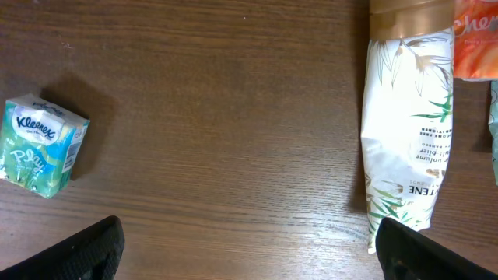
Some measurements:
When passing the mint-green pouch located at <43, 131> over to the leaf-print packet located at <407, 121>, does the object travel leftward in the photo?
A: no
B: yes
A
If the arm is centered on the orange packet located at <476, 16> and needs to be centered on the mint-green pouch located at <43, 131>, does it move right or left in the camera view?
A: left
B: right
A
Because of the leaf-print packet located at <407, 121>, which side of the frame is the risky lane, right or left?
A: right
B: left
A
